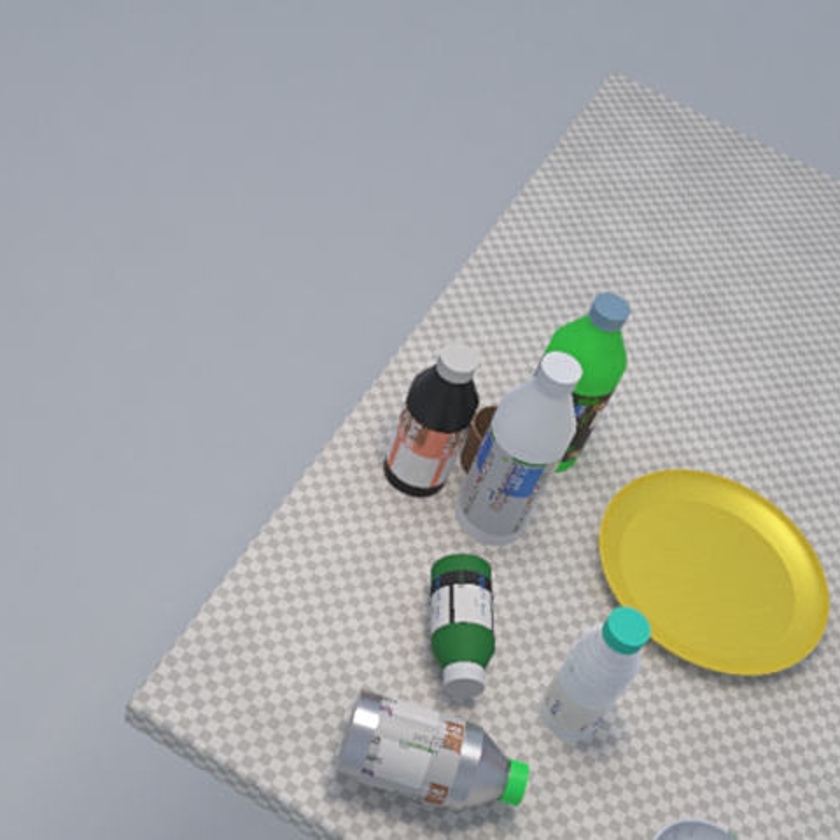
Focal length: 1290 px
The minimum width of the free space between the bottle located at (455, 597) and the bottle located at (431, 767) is 3.0 centimeters.
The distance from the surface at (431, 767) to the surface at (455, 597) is 14.3 centimeters.
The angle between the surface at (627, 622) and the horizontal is 0 degrees.
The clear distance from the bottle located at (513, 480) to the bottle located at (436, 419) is 1.5 centimeters.
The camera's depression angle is 48 degrees.
